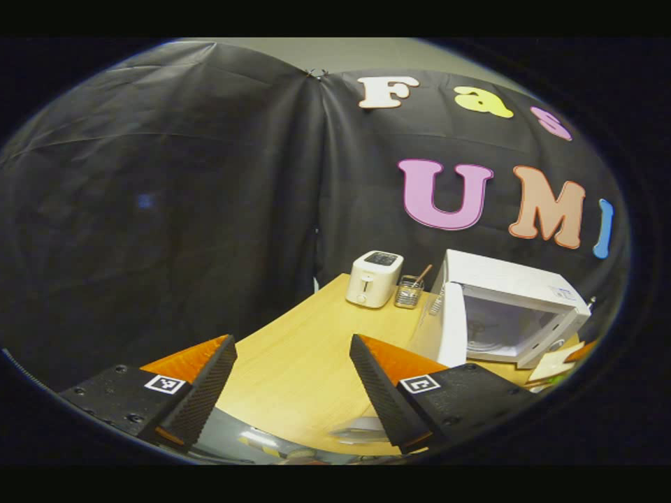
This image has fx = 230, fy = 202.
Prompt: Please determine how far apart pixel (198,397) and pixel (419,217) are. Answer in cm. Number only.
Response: 79.8

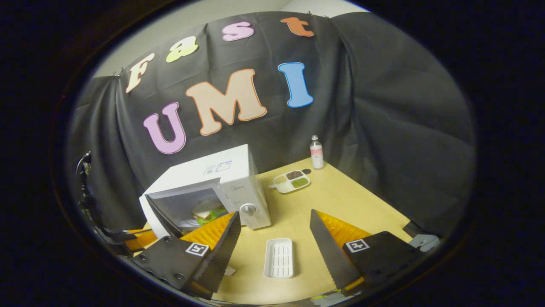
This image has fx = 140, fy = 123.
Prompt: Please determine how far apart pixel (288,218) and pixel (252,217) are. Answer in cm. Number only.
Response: 14.2

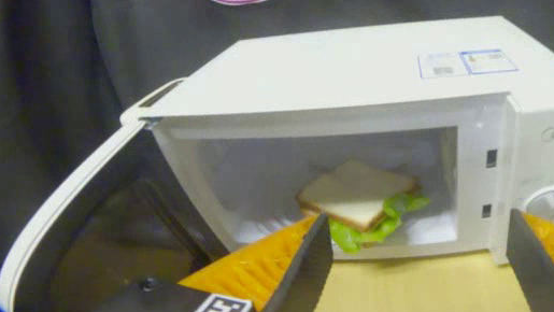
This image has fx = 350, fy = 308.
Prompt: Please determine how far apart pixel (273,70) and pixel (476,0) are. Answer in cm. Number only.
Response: 42.3

